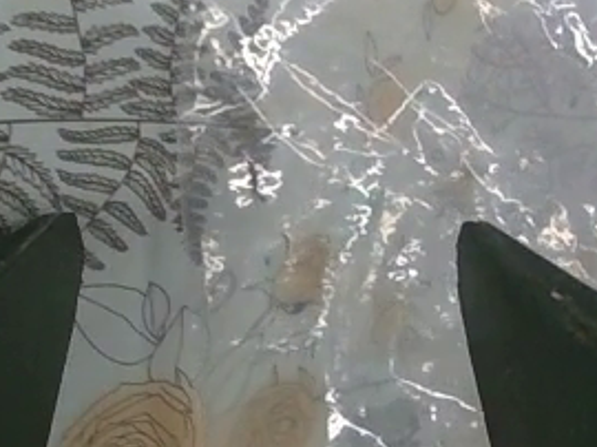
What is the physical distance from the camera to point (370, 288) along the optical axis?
220 mm

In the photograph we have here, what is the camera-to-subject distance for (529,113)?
0.815 ft

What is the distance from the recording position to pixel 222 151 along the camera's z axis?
6.78 inches

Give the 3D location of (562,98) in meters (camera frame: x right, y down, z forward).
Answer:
(0.079, -0.037, 0.258)

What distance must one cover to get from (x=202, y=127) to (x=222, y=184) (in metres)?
0.014

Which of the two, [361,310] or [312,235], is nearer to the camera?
[312,235]

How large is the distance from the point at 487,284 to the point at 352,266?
0.257 feet

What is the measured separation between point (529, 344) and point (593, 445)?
22 mm

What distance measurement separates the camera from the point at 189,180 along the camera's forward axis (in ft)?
0.554

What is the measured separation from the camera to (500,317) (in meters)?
0.129

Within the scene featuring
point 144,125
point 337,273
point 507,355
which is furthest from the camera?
point 337,273

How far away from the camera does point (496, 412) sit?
5.25 inches

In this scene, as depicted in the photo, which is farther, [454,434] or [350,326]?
[454,434]

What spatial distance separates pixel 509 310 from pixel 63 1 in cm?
8.5

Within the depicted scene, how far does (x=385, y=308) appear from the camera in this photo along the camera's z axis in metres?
0.227

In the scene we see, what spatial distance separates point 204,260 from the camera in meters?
0.178

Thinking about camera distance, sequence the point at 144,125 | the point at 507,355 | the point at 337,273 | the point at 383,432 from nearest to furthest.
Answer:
the point at 507,355 < the point at 144,125 < the point at 337,273 < the point at 383,432

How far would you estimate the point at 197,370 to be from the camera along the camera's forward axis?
0.612 ft

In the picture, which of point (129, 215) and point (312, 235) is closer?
point (129, 215)

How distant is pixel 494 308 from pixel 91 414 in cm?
8.2

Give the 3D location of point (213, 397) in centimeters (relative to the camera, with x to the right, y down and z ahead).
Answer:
(-1.9, 3.7, 19.2)

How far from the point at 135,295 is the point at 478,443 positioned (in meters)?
0.156

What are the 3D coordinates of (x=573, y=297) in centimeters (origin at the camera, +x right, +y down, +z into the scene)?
(3.4, 0.9, 10.9)
